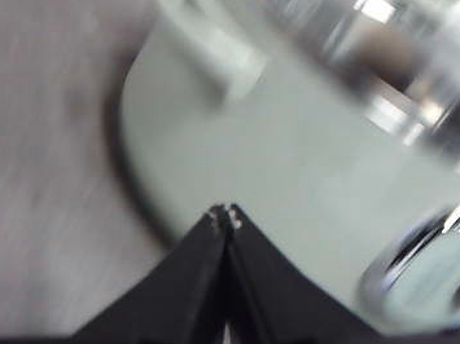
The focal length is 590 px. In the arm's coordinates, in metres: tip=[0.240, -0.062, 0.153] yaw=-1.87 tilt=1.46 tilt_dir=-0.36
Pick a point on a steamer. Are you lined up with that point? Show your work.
Steamer: at (319, 170)
Going straight down, the gripper lands: below the picture
Gap right in the picture ≈ 0.063 m
Gap up in the picture ≈ 0.107 m
Picture right, in the arm's axes = (cos(yaw), sin(yaw)) = (cos(-1.87), sin(-1.87)) = (-0.295, -0.956)
Picture up, in the arm's axes = (-sin(yaw), cos(yaw)) = (0.956, -0.295)
Move = gap right * picture right + gap up * picture up = 0.063 * (-0.295, -0.956) + 0.107 * (0.956, -0.295) = (0.084, -0.092) m
Target = tip + move = (0.240, -0.062) + (0.084, -0.092) = (0.324, -0.154) m
Distance to move = sqrt(0.084^2 + (-0.092)^2) = 0.125 m
Lined up (within 0.02 m)? 0.125 >= 0.02, so no
